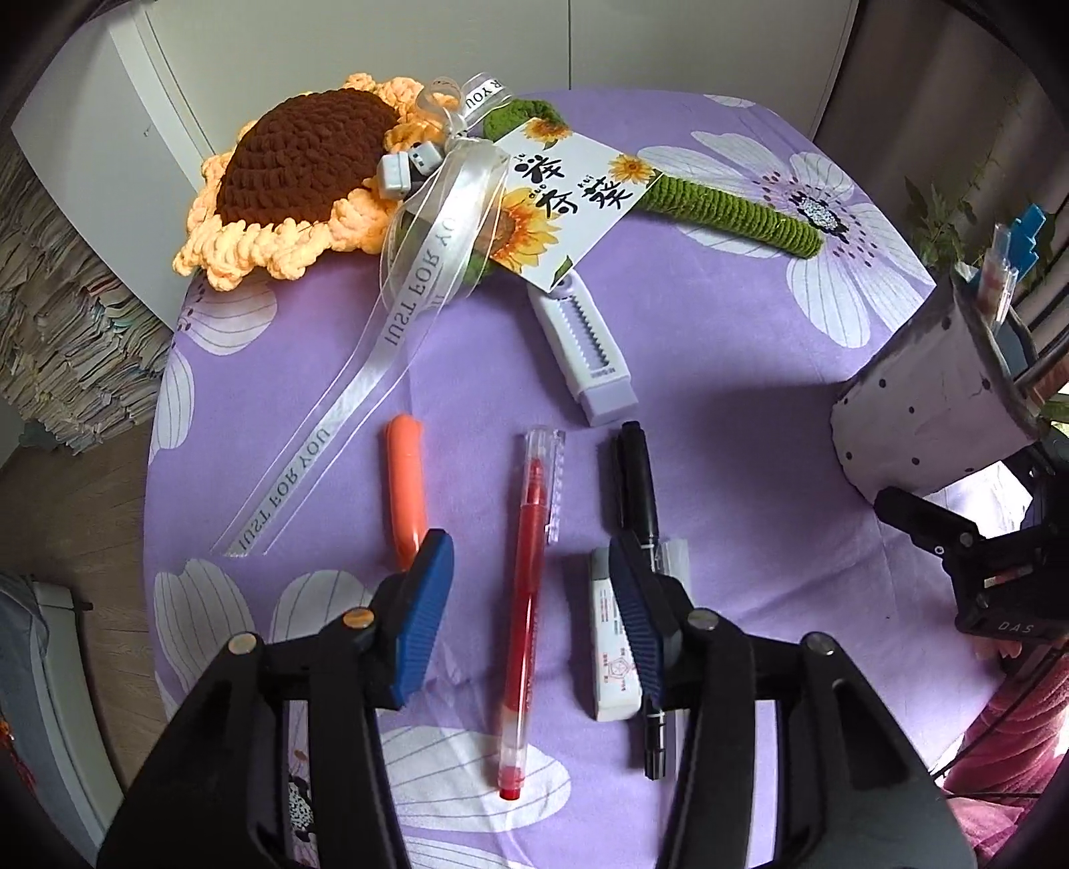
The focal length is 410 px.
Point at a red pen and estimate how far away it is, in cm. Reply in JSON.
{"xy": [525, 602], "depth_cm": 13.4}
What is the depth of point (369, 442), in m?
0.163
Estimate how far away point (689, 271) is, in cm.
19.3
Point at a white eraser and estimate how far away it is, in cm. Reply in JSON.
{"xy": [612, 642], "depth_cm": 12.3}
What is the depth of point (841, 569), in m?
0.134
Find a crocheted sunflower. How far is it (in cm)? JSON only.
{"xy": [300, 182], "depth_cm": 16.3}
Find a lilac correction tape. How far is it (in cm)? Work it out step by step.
Location: (588, 353)
Edges: (557, 361), (612, 336)
Size in pixels = sqrt((612 - 557)^2 + (361 - 336)^2) = 60 px
True size: about 2.5 cm
Distance from the camera = focal length * true size / size in pixels = 410 * 2.5 / 60 = 17.1 cm
